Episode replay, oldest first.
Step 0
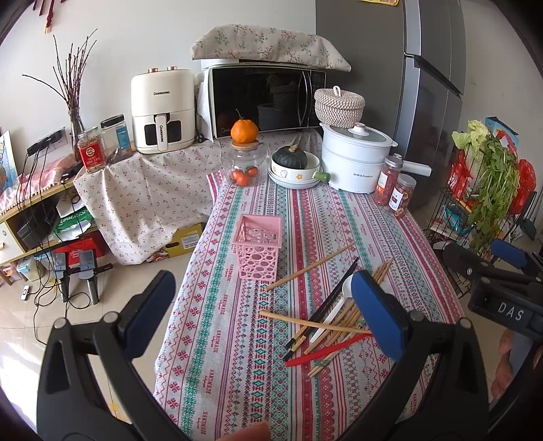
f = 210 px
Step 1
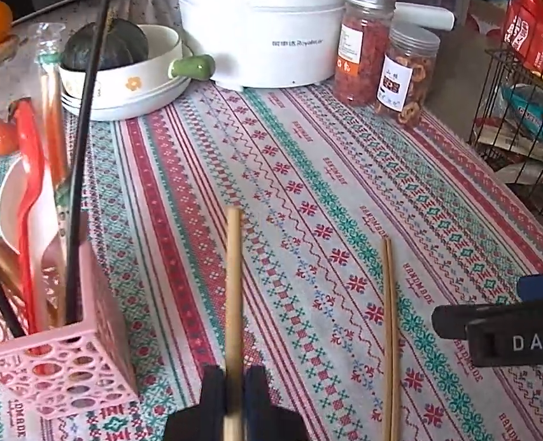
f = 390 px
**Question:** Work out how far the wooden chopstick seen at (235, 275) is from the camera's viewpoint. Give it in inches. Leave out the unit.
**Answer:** 5.5

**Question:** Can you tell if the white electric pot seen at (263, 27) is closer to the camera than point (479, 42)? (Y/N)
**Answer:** Y

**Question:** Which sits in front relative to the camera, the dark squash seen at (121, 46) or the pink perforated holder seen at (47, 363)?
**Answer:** pink perforated holder

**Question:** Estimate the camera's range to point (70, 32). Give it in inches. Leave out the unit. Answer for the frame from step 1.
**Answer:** 21.1

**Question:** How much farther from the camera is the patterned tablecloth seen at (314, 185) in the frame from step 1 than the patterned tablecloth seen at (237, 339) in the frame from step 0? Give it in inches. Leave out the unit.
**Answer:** 3.4

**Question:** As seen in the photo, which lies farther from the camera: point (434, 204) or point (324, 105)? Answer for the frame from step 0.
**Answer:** point (434, 204)

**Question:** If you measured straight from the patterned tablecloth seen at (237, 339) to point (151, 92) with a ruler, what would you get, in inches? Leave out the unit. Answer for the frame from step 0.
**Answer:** 27.5

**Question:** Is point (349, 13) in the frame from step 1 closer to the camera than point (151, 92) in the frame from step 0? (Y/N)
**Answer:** Y

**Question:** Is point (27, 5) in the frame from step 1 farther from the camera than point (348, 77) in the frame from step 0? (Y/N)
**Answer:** N

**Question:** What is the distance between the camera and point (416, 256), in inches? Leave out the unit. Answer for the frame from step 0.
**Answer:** 15.6

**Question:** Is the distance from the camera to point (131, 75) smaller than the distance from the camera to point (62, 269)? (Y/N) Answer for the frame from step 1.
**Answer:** N

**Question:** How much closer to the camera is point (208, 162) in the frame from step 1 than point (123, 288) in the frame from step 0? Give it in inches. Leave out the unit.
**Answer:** 10.8

